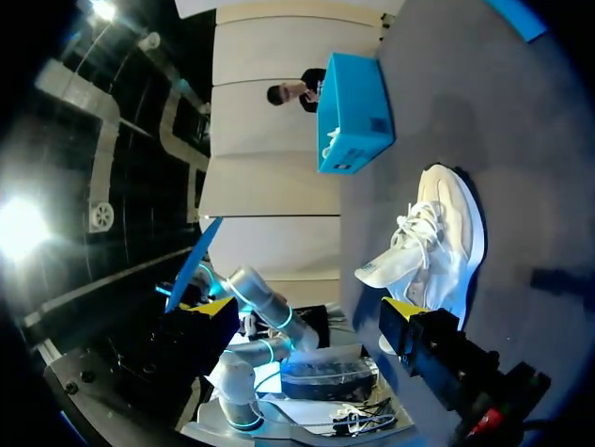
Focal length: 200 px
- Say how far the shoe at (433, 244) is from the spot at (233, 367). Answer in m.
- 0.55 meters.
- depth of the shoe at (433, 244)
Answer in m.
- 0.20 meters.
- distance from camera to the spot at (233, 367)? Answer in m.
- 0.42 meters.
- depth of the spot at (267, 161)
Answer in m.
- 1.86 meters.
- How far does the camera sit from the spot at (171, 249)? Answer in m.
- 4.77 meters.
